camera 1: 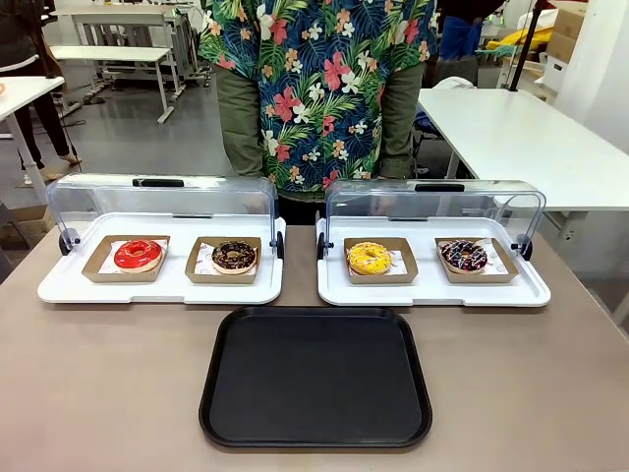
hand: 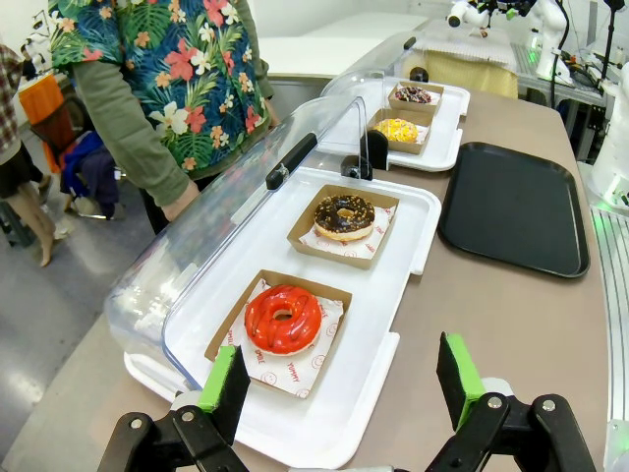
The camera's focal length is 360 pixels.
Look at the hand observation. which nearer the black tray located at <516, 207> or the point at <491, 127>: The black tray located at <516, 207>
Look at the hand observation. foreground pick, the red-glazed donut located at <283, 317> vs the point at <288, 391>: The point at <288, 391>
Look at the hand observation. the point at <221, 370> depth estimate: 4.7 inches
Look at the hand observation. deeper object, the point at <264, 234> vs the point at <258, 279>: The point at <264, 234>
